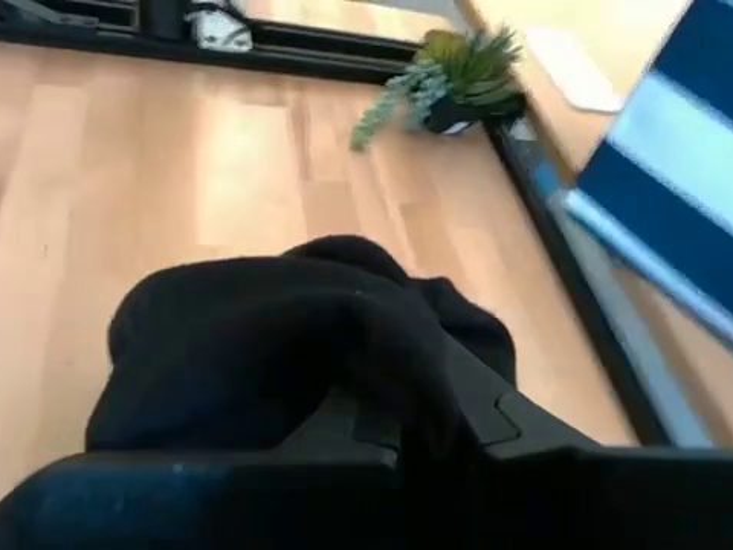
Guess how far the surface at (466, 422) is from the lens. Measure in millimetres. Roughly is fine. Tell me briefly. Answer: 67 mm, roughly.
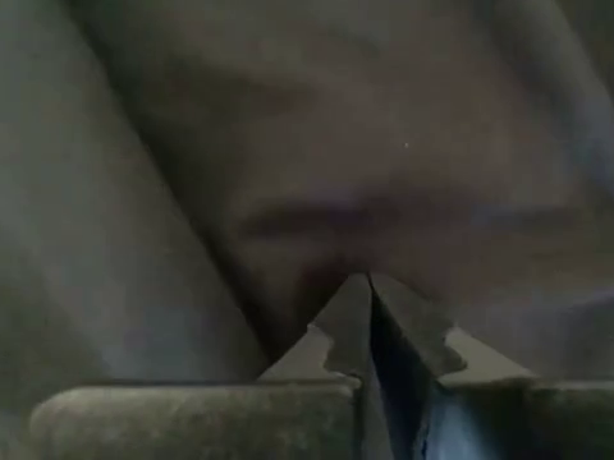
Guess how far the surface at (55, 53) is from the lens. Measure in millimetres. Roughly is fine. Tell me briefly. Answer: 93 mm, roughly.
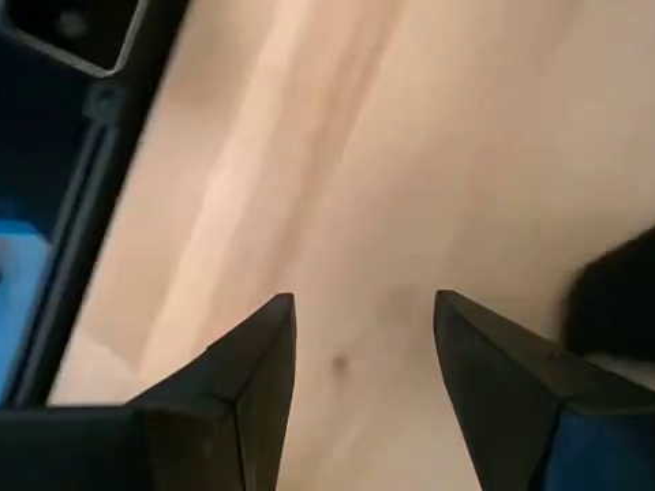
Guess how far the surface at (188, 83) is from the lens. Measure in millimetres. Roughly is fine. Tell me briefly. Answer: 172 mm, roughly.
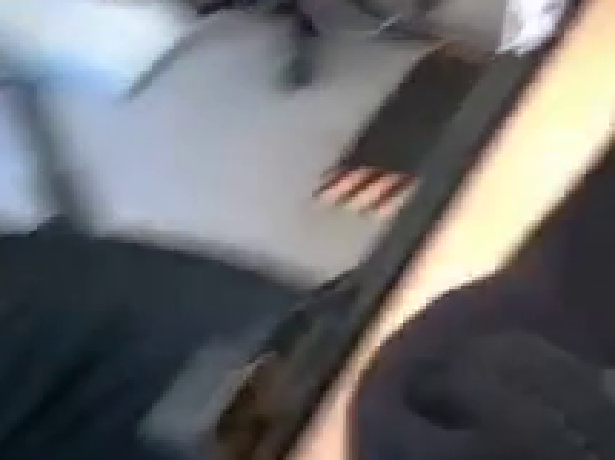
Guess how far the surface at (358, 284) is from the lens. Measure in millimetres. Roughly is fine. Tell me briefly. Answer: 471 mm, roughly.
